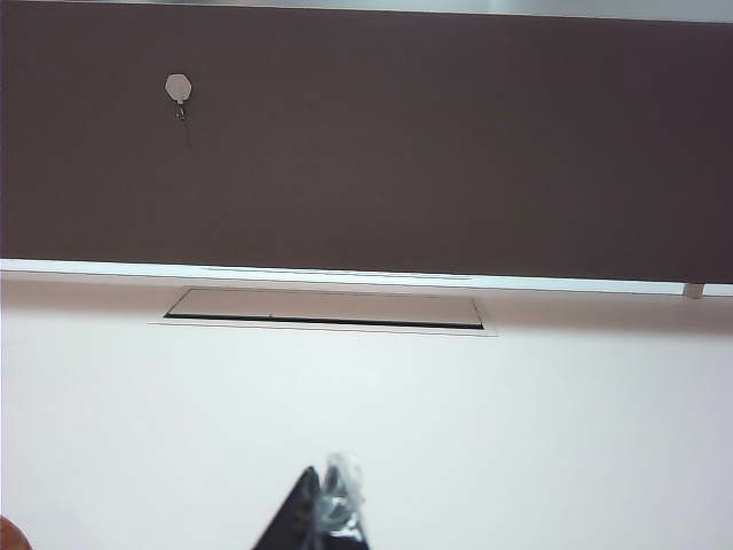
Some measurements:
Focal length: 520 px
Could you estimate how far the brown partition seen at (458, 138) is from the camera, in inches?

26 inches

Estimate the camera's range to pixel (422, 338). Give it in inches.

23 inches

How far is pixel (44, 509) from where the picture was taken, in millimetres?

330 millimetres

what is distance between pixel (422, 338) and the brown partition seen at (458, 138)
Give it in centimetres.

26 centimetres

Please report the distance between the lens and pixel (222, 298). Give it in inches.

26 inches

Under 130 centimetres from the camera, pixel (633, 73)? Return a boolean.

true

